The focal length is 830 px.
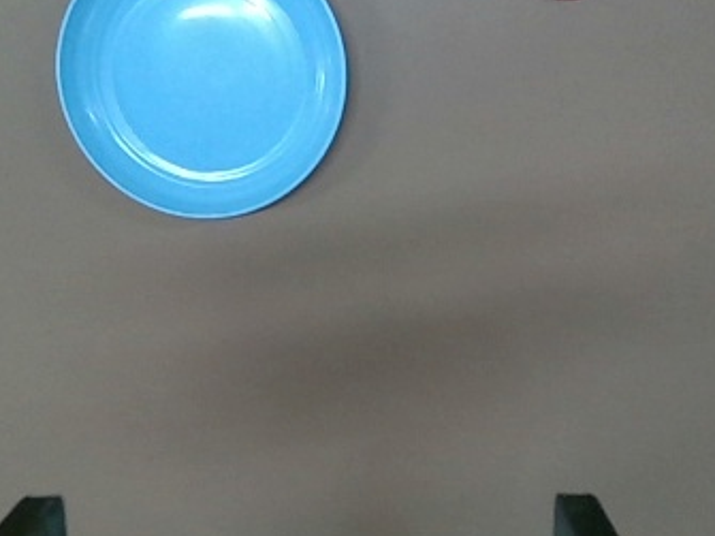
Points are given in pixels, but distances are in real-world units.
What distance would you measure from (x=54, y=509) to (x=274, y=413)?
494mm

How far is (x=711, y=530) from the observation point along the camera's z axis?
663mm

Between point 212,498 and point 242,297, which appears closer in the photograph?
point 242,297

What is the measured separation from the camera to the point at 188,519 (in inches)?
26.47

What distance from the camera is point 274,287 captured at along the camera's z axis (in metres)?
0.617

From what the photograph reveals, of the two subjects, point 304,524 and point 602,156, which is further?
point 304,524

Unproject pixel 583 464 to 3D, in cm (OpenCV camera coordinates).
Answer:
(17.5, 15.1, 65.0)

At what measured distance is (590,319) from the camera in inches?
24.31

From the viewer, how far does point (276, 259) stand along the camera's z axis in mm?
611

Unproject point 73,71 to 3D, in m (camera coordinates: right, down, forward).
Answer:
(-0.195, -0.135, 0.559)

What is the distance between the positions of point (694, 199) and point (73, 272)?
458mm

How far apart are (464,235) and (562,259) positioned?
7.4 centimetres

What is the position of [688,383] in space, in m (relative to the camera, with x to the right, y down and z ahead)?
(0.250, 0.086, 0.629)

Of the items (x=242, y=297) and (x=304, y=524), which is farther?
(x=304, y=524)

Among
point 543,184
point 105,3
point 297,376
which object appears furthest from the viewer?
point 297,376

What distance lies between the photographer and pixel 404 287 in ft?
2.016

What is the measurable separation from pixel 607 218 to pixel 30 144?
0.420 m

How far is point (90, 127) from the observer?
57.1 centimetres

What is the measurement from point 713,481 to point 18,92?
1.962 feet

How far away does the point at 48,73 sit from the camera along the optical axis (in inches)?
22.74

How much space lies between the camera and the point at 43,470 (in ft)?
2.179

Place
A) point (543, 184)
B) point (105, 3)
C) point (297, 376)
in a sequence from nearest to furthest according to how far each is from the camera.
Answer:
point (105, 3), point (543, 184), point (297, 376)

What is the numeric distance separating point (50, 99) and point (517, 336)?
0.381m
